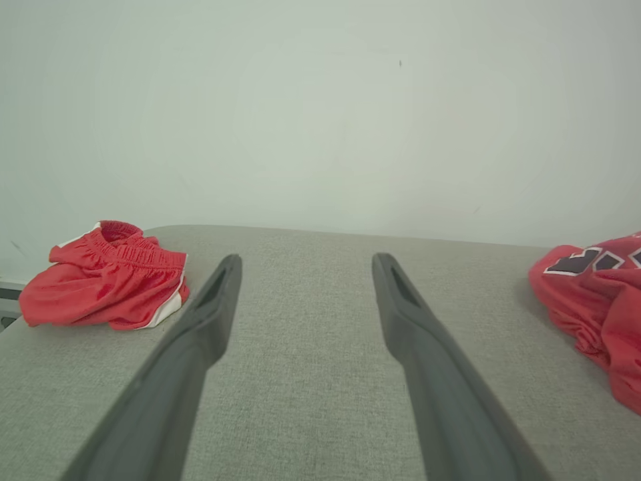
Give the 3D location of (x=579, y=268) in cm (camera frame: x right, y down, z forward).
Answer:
(22.8, 2.5, 29.1)

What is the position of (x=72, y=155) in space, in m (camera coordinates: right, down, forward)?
(-0.527, -0.180, 0.650)

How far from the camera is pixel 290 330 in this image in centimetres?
29.7

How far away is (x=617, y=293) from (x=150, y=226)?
0.77 meters

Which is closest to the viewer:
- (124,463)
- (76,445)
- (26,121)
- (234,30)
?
(124,463)

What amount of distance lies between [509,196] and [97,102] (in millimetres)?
816

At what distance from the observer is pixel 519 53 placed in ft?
1.76

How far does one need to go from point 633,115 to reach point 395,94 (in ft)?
1.35

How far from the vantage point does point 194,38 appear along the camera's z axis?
1.817 feet

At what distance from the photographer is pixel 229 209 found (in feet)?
2.23

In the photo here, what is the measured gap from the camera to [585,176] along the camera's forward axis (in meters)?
0.61

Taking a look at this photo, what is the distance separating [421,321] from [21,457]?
11.06 inches

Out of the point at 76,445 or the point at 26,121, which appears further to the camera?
the point at 26,121

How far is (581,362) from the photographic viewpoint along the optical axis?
27.6 centimetres

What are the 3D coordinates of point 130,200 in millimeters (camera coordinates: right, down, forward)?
(-416, -89, 682)

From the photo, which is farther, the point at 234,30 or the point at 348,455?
the point at 234,30

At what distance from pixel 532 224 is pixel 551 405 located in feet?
1.65

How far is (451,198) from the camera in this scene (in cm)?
64.1

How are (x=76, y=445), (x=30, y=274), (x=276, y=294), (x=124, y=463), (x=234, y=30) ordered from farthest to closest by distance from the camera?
(x=30, y=274) > (x=234, y=30) > (x=276, y=294) > (x=76, y=445) > (x=124, y=463)

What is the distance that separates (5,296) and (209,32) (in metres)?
0.84

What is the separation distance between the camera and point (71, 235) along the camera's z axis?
2.385ft

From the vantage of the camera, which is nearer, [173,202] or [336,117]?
[336,117]

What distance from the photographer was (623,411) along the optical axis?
9.36 inches
